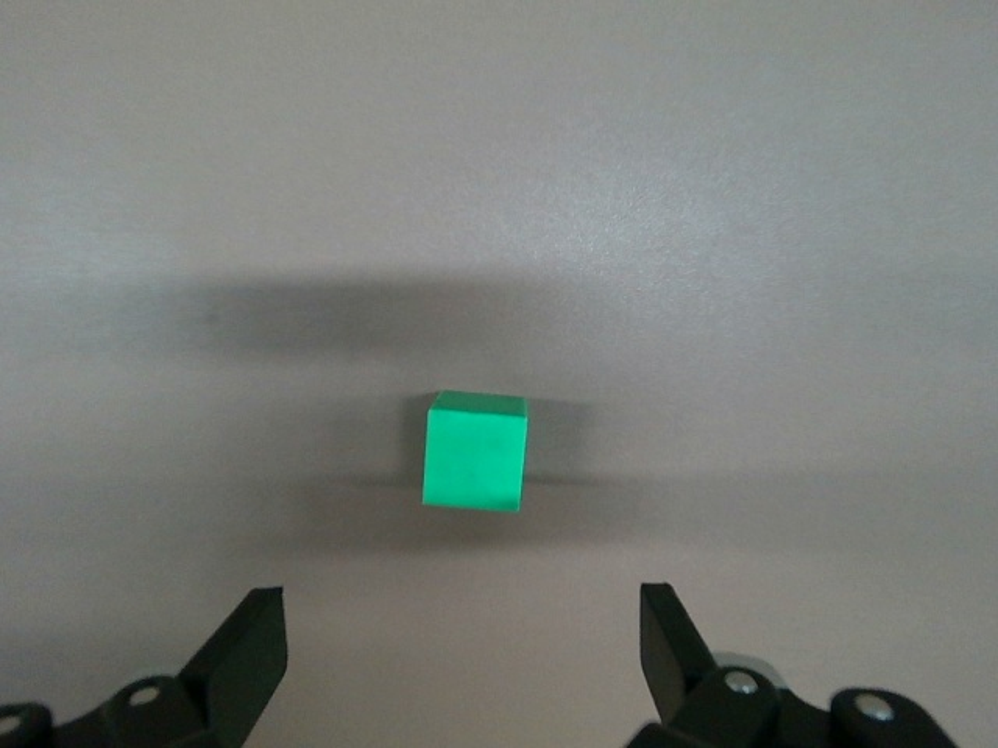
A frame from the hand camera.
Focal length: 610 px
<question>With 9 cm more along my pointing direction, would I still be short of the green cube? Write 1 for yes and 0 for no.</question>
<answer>0</answer>
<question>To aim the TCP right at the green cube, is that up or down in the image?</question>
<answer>Up</answer>
